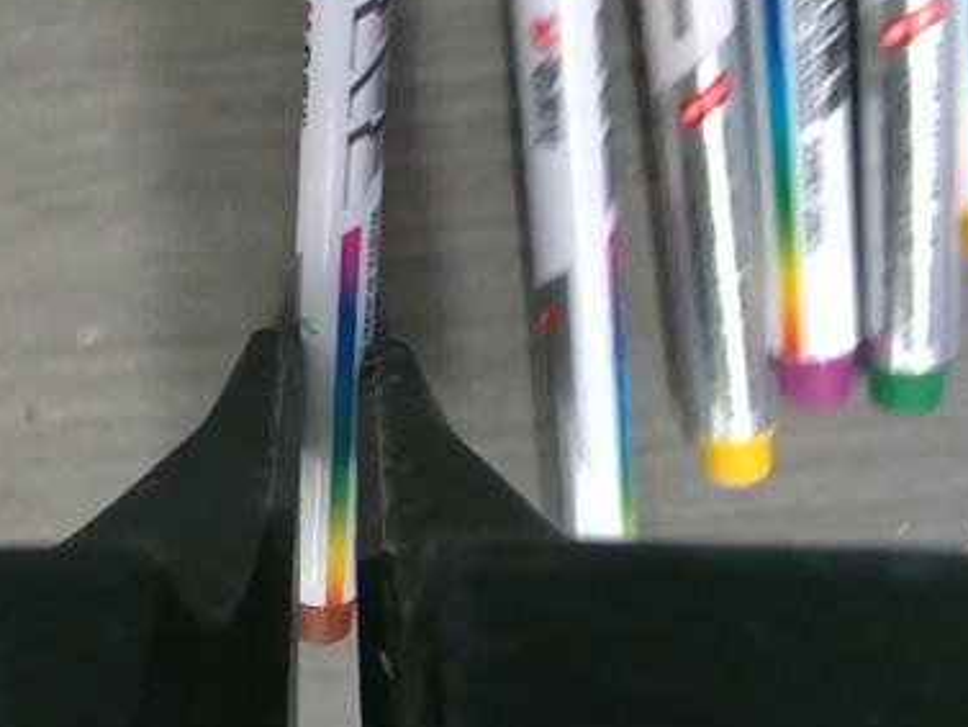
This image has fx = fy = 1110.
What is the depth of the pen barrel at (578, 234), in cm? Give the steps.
Actual size ≈ 1.0 cm
Edges: (530, 237), (615, 232)
Size in the image = √((615 - 530)² + (237 - 232)²) = 85 px
Depth = focal length · actual size / size in the image = 1110 · 1.0 / 85 = 13.1 cm
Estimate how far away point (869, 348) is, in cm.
13.9
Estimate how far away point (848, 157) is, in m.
0.128
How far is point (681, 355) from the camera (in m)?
0.143
